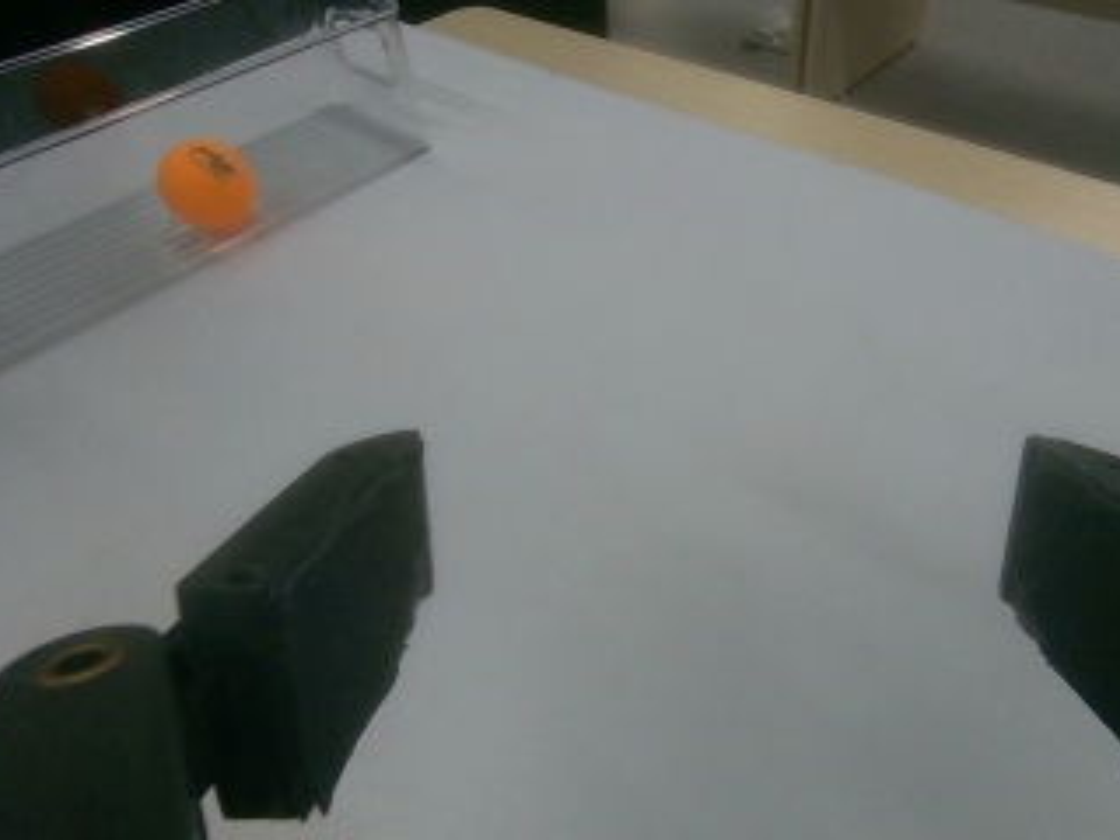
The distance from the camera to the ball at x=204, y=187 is 33.8 cm.
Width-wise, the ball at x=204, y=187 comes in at 3.8 cm.
